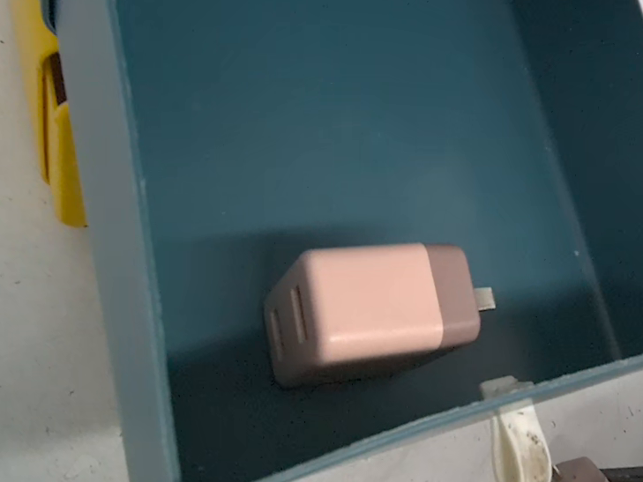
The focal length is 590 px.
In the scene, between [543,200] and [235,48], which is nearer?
[235,48]

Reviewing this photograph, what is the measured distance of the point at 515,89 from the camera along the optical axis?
0.712ft

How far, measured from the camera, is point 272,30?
0.19m

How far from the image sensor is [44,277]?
22.8cm

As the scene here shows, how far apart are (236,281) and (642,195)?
0.14 meters

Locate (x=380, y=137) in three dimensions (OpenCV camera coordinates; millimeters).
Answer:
(21, -30, 191)

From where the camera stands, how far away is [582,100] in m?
0.20

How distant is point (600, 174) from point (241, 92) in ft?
0.41

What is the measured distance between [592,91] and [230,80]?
12.3 cm

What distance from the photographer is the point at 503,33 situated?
22.1 cm

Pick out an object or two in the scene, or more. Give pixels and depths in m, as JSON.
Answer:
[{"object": "peach-pink plug", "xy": [367, 313], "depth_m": 0.129}]

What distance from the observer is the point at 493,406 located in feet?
0.42

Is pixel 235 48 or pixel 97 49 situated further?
pixel 235 48

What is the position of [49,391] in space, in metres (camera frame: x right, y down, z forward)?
(-0.086, 0.048, 0.212)

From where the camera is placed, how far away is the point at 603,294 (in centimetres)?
20.0

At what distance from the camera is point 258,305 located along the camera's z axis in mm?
162

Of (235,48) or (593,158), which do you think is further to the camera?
(593,158)

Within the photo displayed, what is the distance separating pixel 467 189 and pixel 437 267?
66 millimetres
